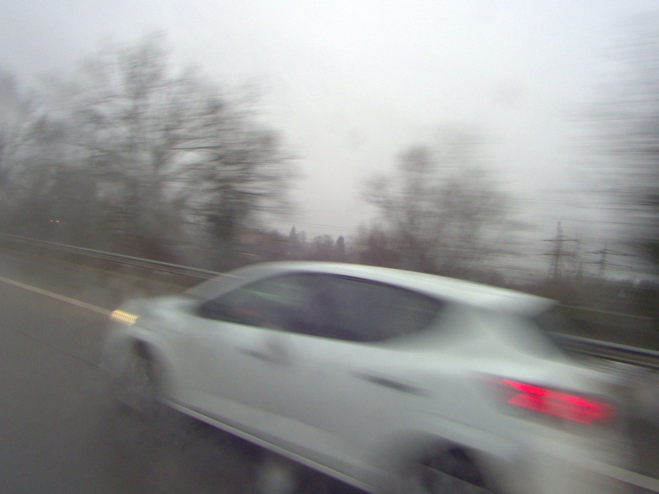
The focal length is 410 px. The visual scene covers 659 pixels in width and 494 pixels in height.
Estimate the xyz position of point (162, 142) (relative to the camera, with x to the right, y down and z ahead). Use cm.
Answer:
(-830, -497, 2016)

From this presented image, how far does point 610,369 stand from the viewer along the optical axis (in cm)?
1419

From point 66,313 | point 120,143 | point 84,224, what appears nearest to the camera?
point 66,313

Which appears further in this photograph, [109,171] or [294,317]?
[109,171]

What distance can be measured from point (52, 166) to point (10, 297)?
17355 millimetres

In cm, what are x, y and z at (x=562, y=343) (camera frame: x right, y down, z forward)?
(117, 46, 205)

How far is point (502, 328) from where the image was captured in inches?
86.4

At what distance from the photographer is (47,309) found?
7206mm

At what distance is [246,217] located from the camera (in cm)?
2001

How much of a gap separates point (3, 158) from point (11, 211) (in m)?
4.30

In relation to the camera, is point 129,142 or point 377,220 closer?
point 129,142

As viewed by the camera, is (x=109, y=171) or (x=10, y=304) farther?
(x=109, y=171)

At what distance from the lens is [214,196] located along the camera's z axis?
1897 cm

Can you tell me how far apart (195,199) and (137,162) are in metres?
3.51

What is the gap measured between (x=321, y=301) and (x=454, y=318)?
2.82 ft

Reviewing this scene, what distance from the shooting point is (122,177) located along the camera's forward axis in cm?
2079

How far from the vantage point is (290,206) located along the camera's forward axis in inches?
790

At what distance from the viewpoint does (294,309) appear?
2.76 m

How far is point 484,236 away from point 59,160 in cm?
2866

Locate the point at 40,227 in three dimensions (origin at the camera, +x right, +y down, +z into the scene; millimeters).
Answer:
(-16919, -1126, 23603)

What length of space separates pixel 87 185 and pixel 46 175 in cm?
928

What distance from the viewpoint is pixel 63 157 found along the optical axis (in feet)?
90.5

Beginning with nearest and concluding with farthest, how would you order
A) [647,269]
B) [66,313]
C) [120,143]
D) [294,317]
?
[294,317] → [66,313] → [647,269] → [120,143]
